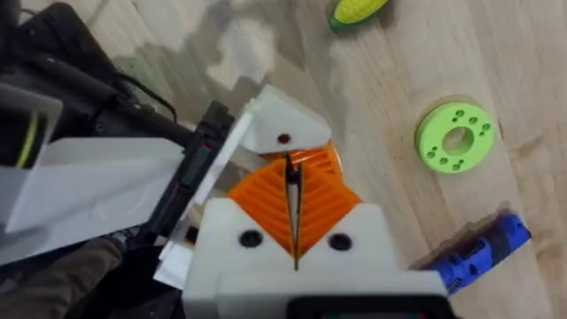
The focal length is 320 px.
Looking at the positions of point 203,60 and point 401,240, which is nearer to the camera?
point 203,60

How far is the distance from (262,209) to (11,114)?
0.10m

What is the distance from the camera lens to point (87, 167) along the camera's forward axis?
0.480ft

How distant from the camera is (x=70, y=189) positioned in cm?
14.5

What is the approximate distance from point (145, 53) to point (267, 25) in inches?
5.58

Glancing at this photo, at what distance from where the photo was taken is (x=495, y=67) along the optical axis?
0.37m

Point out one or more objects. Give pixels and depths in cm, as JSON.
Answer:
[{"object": "white holder", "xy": [283, 133], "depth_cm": 21.4}]

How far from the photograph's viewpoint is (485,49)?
366 mm

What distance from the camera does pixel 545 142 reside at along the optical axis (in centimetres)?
40.9

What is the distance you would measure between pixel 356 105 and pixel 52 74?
0.30 m

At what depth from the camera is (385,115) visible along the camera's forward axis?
39.4cm

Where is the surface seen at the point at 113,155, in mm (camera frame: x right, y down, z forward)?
(-87, 0, 162)

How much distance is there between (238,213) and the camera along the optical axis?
0.16 meters

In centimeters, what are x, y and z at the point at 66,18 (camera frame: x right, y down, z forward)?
(-23.2, -14.3, 34.0)

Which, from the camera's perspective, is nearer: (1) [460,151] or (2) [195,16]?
(2) [195,16]

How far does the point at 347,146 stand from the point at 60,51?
1.123ft

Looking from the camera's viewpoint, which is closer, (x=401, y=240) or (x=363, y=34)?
(x=363, y=34)

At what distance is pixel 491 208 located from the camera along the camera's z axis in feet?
1.46
